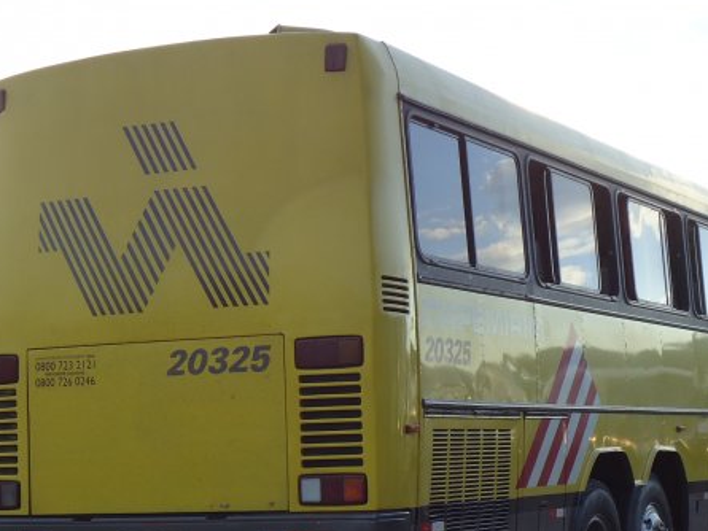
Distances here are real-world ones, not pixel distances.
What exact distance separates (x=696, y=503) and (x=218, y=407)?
5.46m

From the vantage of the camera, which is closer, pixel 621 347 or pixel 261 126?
pixel 261 126

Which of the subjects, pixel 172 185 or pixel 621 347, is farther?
pixel 621 347

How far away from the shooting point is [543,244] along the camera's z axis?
1035 centimetres

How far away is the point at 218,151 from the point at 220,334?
950 millimetres

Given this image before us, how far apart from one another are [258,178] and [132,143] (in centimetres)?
81

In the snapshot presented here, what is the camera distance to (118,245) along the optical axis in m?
8.87

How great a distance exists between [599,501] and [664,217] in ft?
9.32

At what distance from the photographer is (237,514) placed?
328 inches

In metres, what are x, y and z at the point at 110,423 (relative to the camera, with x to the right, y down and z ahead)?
(-1.26, 0.82, 8.75)

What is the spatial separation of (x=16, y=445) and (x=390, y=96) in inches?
108

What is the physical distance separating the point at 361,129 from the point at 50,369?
214 cm

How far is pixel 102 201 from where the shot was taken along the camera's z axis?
8970 mm

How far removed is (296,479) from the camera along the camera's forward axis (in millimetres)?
8204

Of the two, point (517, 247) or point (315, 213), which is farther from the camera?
point (517, 247)

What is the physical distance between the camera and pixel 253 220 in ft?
27.9

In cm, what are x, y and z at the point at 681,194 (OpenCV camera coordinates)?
(258, -56, 1322)

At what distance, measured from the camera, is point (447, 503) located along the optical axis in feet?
28.6

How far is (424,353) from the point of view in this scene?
8.48 meters

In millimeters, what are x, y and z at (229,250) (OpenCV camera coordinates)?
(-629, -76, 8570)

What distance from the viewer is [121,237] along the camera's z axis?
29.1ft
